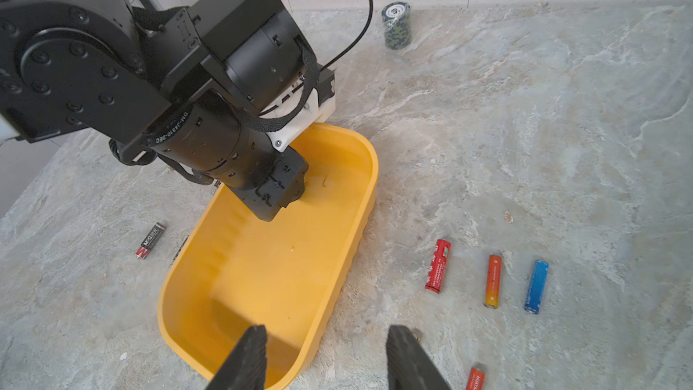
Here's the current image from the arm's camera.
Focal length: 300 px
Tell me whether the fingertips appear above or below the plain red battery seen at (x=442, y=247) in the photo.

below

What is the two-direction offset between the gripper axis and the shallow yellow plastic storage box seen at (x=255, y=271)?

8.4 centimetres left, 16.7 centimetres down

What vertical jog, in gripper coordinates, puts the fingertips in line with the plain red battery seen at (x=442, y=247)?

10.6 centimetres down

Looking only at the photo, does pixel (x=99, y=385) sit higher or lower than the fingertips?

lower

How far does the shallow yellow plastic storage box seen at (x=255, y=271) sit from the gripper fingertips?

27.2 centimetres

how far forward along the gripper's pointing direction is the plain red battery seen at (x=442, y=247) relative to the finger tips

16.6 centimetres

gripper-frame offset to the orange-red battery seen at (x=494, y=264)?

15.5 centimetres right, 10.8 centimetres down, 14.7 centimetres forward

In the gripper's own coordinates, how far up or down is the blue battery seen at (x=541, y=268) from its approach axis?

10.2 centimetres down

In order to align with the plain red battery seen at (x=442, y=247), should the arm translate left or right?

right

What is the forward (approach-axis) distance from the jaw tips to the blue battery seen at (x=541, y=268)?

13.7 centimetres

